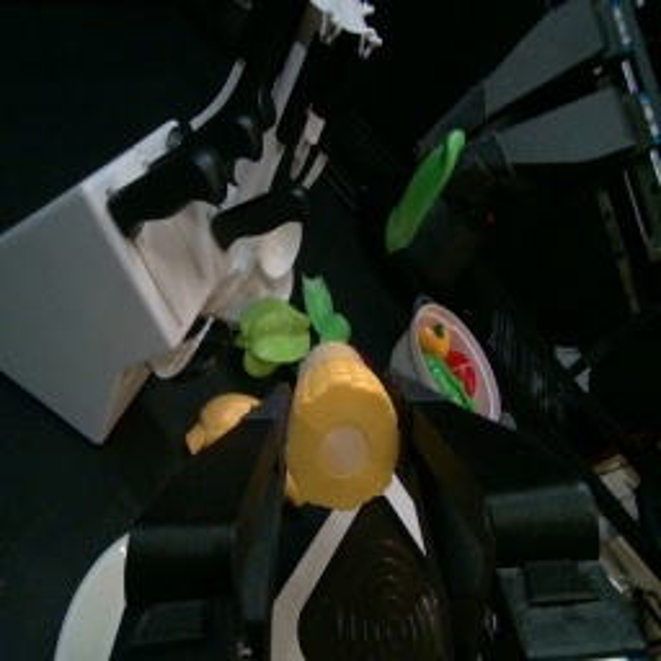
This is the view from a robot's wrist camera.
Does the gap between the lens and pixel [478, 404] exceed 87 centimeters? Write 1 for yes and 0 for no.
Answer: 0
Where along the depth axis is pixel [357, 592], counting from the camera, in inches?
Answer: around 10.5 inches
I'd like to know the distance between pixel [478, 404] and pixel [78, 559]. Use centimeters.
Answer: around 37.4 centimeters
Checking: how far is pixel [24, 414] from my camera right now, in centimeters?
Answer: around 23.2 centimeters
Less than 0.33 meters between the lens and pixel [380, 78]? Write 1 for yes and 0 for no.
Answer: 0
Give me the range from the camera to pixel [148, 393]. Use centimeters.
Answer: around 27.7 centimeters
